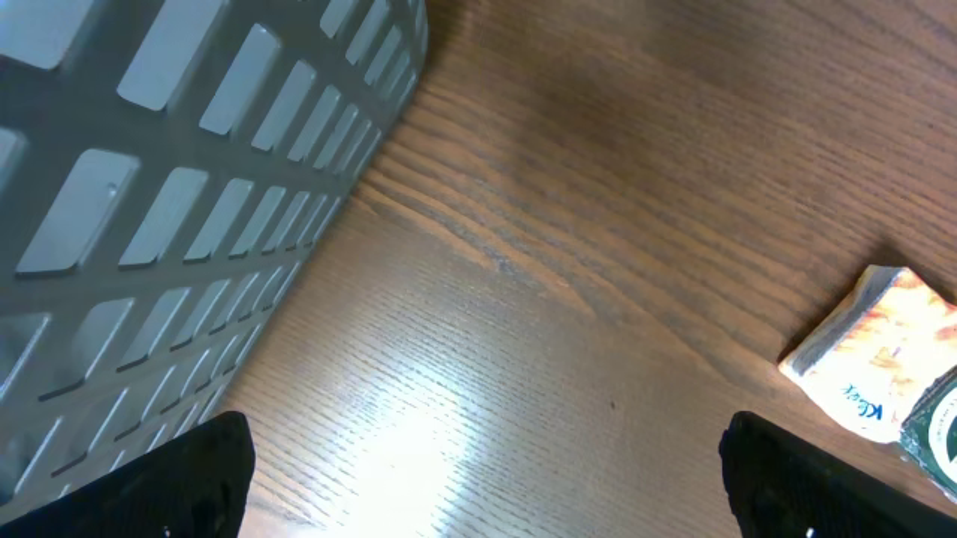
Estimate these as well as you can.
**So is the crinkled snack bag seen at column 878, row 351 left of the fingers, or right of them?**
Right

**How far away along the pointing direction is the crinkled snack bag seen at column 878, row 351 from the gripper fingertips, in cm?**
Roughly 12.1 centimeters

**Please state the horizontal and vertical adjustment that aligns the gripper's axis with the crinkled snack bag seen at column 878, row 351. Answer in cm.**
Right by 19.2 centimeters and down by 6.6 centimeters

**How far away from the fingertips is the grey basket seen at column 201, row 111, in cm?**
Roughly 10.0 centimeters

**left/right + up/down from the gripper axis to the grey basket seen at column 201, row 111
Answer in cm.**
Left by 6.6 centimeters and up by 5.6 centimeters

